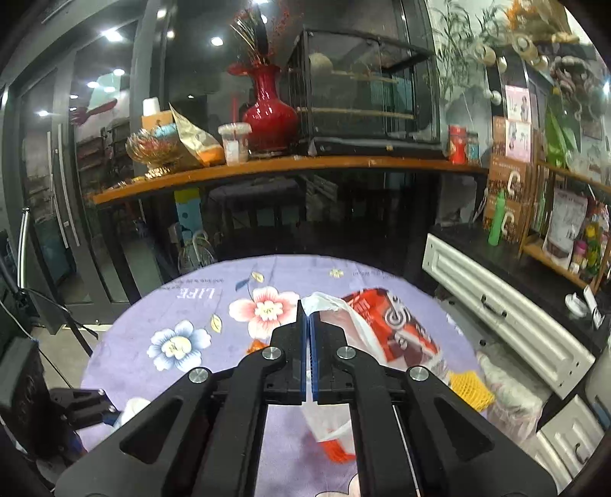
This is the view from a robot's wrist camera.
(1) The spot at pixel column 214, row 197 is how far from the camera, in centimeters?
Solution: Roughly 152.0 cm from the viewpoint.
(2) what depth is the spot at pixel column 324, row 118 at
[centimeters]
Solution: It's 77.4 cm away.
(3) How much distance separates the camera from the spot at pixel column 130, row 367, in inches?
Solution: The camera is 12.4 in from the spot at pixel column 130, row 367.
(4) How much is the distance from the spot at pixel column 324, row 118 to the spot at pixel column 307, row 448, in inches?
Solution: 36.4 in
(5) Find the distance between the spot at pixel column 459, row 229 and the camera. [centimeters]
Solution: Somewhere near 80.0 cm.
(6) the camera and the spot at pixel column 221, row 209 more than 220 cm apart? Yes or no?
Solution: no
